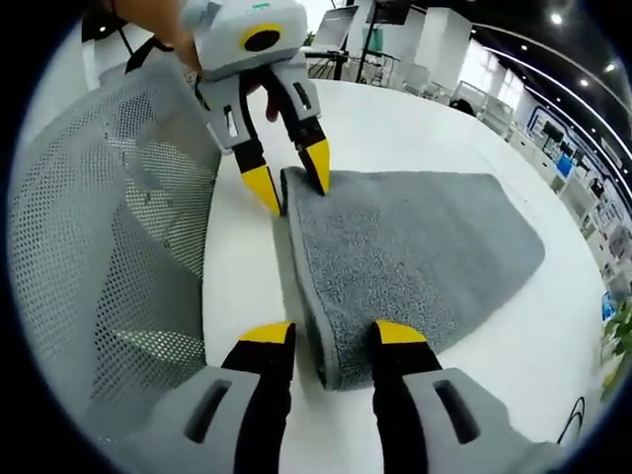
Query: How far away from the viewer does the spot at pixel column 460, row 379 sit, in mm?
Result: 47
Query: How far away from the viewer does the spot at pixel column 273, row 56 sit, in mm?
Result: 112
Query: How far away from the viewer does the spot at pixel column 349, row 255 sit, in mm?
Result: 154
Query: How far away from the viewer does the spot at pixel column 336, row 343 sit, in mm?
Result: 111
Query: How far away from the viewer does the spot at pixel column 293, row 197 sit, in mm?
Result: 178
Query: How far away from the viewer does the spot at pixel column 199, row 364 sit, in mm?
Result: 99
